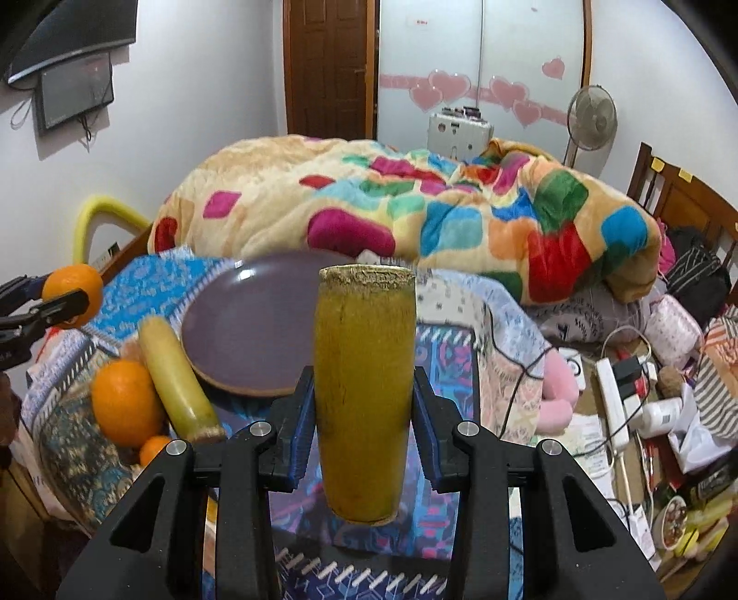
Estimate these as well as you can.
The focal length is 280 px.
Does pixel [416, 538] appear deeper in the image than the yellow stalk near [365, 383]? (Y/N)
Y

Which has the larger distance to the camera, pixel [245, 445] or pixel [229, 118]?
pixel [229, 118]

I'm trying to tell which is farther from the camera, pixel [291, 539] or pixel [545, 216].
pixel [545, 216]

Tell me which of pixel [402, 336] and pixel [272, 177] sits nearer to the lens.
pixel [402, 336]

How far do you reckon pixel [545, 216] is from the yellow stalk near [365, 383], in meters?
roughly 0.626 m

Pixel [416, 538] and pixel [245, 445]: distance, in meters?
roughly 0.135 m

